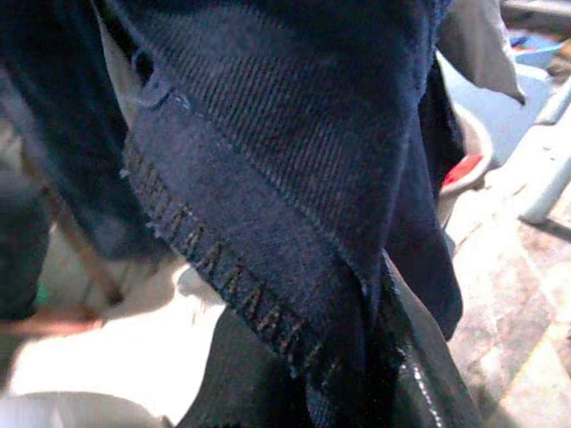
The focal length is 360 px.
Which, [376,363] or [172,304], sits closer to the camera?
[376,363]

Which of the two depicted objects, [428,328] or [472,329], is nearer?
[428,328]

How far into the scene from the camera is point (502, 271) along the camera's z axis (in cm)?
105.7

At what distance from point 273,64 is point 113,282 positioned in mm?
1106

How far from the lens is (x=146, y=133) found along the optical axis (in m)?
0.067

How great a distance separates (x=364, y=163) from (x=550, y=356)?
3.594ft

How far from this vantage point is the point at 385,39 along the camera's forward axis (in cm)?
6.5

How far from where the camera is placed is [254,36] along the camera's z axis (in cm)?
6.0

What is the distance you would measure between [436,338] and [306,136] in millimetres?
41

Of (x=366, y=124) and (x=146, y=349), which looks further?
(x=146, y=349)

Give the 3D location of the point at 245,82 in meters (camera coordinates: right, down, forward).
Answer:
(-0.007, -0.021, 0.059)

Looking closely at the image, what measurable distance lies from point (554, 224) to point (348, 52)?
1.422 m

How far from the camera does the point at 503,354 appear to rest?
0.886m

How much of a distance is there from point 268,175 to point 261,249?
0.039 ft

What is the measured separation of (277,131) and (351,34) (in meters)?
0.022

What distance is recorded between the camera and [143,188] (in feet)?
0.216

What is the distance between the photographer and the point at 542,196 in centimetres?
111.8

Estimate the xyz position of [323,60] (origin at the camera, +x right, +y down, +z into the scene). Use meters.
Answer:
(0.006, -0.026, 0.060)

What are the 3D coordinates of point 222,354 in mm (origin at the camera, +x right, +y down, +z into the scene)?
(-11, 24, 60)

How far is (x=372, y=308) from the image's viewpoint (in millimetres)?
60

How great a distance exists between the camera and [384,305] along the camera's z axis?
2.47 inches
